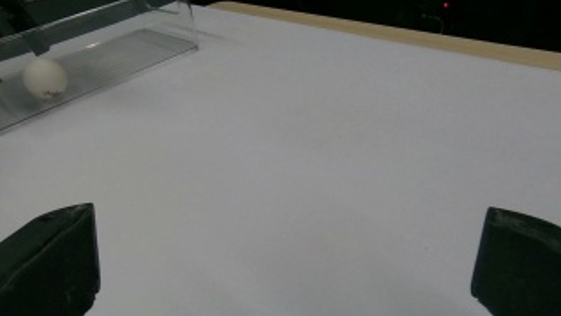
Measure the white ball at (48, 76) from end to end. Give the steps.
Real size: about 3.9 cm
Edges: (31, 93), (59, 66)
Size in the image = sqrt((59 - 31)^2 + (93 - 66)^2) = 39 px
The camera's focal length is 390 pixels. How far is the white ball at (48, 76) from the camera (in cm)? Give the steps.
Distance from the camera = focal length * real size / size in the image = 390 * 3.9 / 39 = 39.0 cm
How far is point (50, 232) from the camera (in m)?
0.07
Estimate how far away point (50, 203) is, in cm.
27.0
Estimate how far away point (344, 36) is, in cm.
45.6
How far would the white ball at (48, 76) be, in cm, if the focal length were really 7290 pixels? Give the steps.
Distance from the camera = focal length * real size / size in the image = 7290 * 3.9 / 39 = 729.0 cm
